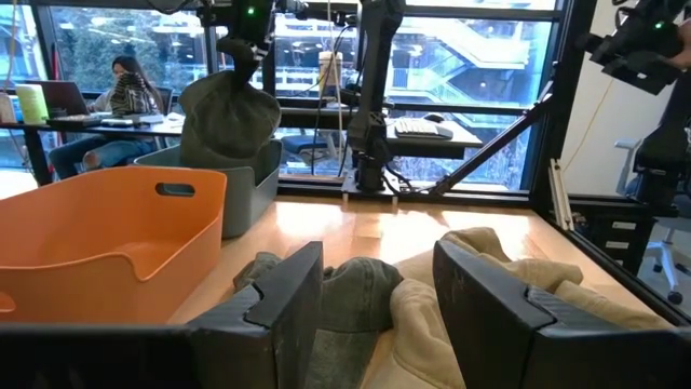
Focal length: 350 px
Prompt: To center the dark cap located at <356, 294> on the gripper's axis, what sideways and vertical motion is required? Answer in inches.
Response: In the end effector's frame, pointing the fingers straight at the dark cap located at <356, 294> calls for a shift of 0.1 inches to the left and 5.8 inches down.

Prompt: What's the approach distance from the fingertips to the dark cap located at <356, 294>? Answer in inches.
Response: Measured along the approach axis, the fingertips are short of the dark cap located at <356, 294> by 7.4 inches.

